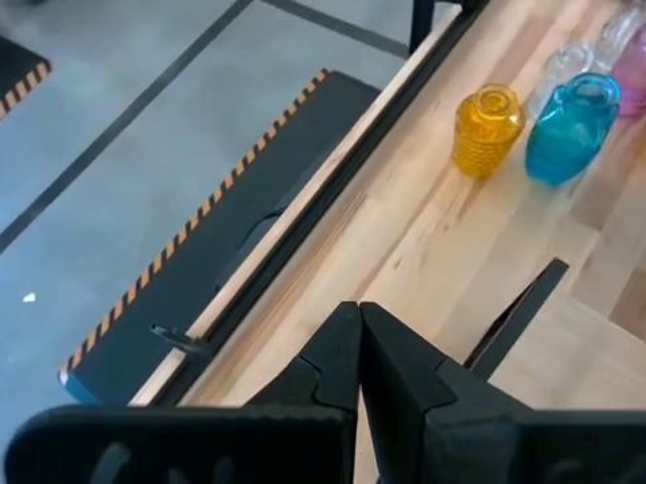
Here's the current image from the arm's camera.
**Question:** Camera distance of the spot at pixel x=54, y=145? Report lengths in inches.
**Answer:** 71.7 inches

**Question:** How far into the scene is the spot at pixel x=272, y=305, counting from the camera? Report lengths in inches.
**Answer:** 19.4 inches

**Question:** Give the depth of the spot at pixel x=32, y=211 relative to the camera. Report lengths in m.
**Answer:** 1.689 metres

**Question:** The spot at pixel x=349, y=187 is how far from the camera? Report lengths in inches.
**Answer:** 21.4 inches

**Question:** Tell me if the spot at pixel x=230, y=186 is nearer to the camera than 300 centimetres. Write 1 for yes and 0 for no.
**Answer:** 1

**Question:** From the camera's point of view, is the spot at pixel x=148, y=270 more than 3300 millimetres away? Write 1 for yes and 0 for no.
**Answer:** 0

